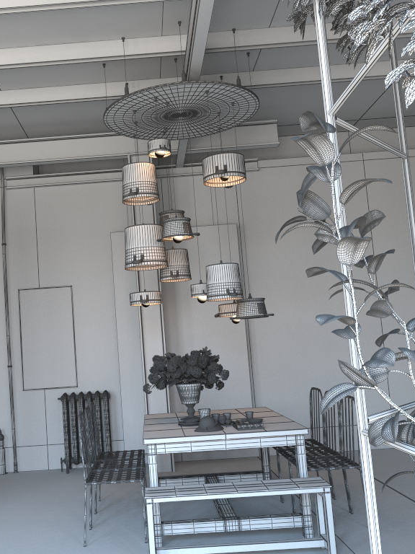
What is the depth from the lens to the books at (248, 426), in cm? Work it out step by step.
Edges: (232, 425), (264, 427)
Real size across the view ≈ 25.1 cm
Apparent size = √((264 − 232)² + (427 − 425)²) = 32 px
Focal length ≈ 640 px
Depth = focal length × real size ÷ apparent size = 640 × 25.1 ÷ 32 = 502.0 cm
